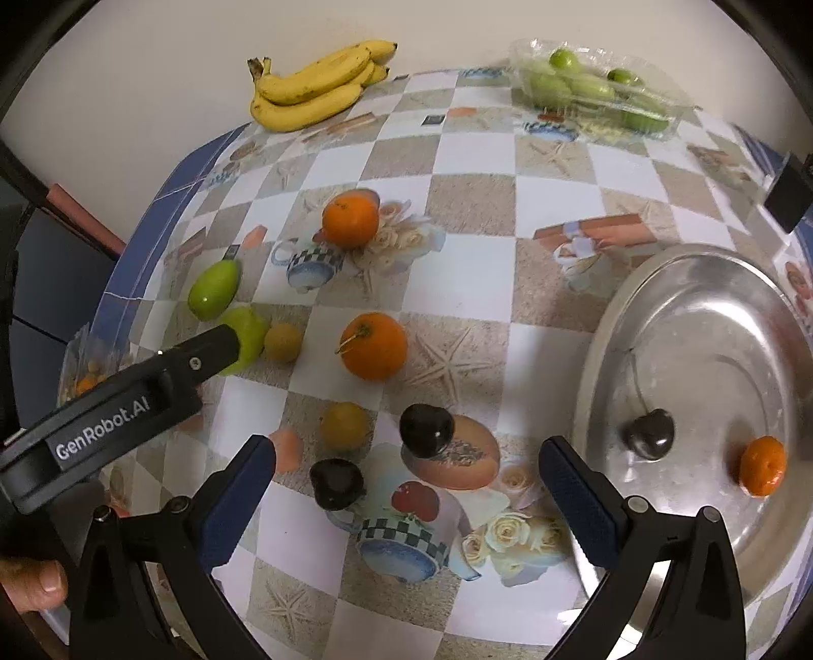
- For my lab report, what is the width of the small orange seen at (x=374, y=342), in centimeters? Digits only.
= 3.5
